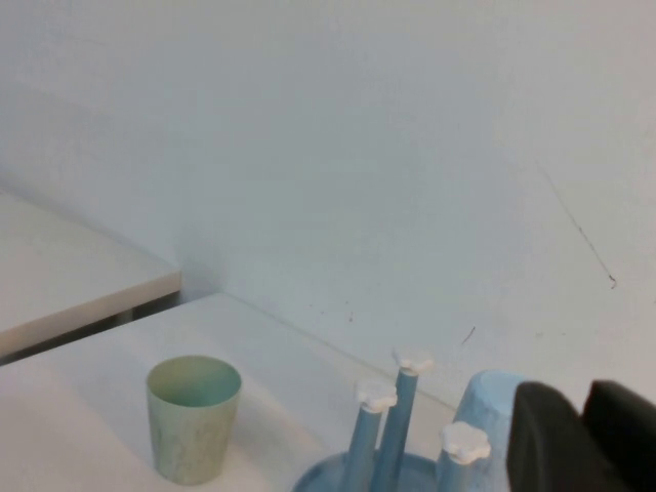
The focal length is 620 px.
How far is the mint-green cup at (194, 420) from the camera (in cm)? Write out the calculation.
Actual span ~ 6.7 cm
Edges: (150, 420), (234, 420)
Apparent span = 234 - 150 = 84 px
Depth = focal length * actual span / apparent span = 620 * 6.7 / 84 = 49.5 cm
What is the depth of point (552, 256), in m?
0.59
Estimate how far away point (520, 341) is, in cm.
63.0
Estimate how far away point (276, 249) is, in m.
0.81
